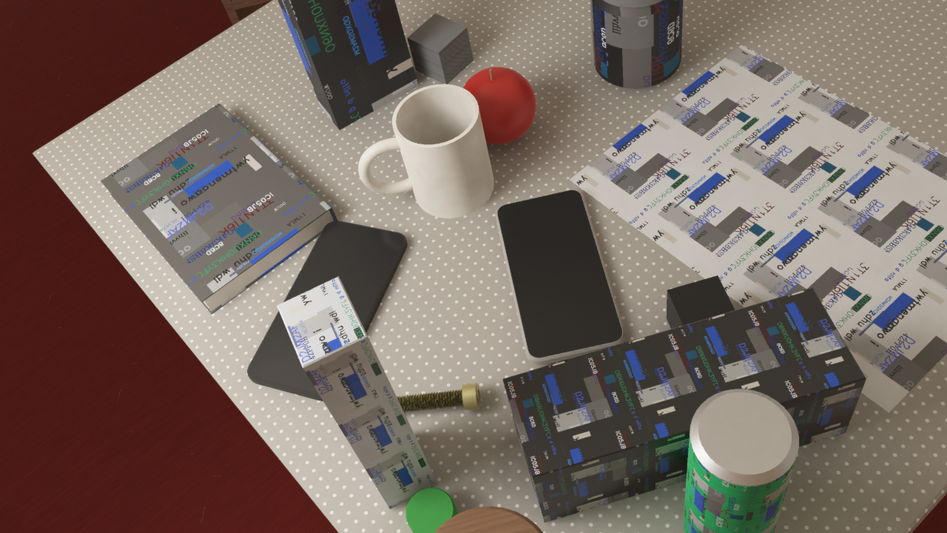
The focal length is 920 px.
the cube @ (440, 48) or the can @ (738, 463) farther away	the cube
the cylinder @ (429, 510) or the book @ (218, 206) farther away	the book
the surface at (403, 132) or the surface at (416, 66) farther away	the surface at (416, 66)
